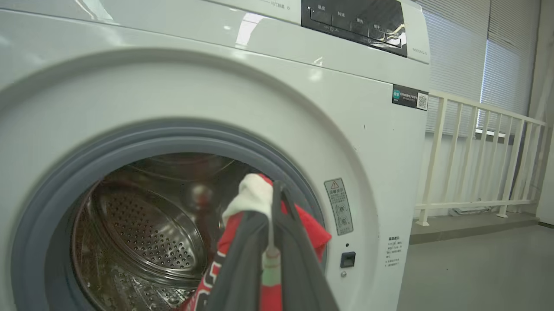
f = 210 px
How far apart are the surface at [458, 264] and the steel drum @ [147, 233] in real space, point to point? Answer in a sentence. The direct distance between the surface at [458, 264] and the steel drum @ [147, 233] works out to 1337 mm.
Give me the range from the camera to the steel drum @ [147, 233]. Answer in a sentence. Along the camera's viewing axis, the steel drum @ [147, 233] is 439 mm out.
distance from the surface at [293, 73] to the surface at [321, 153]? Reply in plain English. Straight-line distance, the surface at [293, 73] to the surface at [321, 153]: 81 mm.
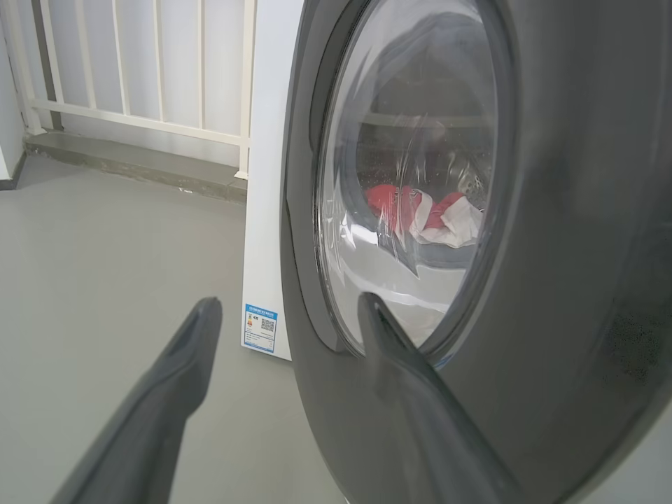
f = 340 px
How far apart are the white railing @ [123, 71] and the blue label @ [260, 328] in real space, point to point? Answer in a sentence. The direct distance between the white railing @ [123, 71] and the blue label @ [260, 328] works out to 1065 mm.
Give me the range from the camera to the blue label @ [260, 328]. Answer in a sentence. Along the camera's viewing axis, the blue label @ [260, 328] is 640 mm out.
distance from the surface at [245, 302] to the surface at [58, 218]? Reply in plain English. Straight-line distance, the surface at [245, 302] to the surface at [58, 218]: 848 mm.
